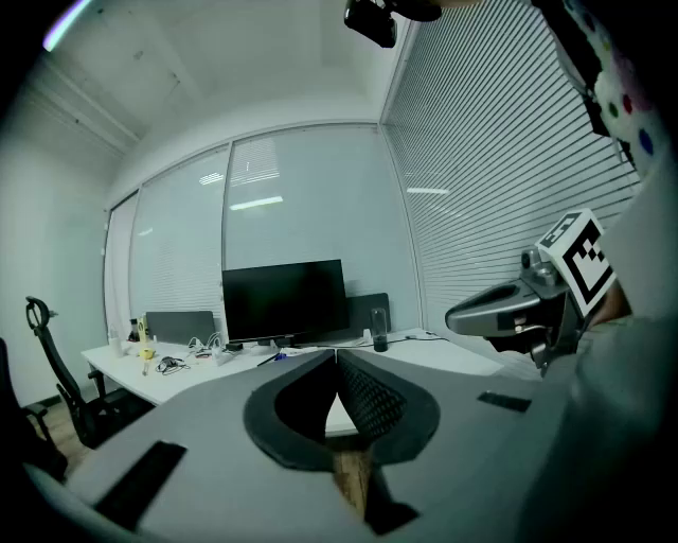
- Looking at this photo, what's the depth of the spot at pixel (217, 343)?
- 33.7 in
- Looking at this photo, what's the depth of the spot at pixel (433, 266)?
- 32.5 in
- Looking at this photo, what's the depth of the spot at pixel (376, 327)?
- 27.6 in
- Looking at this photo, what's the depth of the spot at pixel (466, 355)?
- 18.6 in
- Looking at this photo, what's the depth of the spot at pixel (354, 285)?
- 37.9 in
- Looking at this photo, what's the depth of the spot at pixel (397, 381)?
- 2.4 in
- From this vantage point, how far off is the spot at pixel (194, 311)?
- 33.8 in
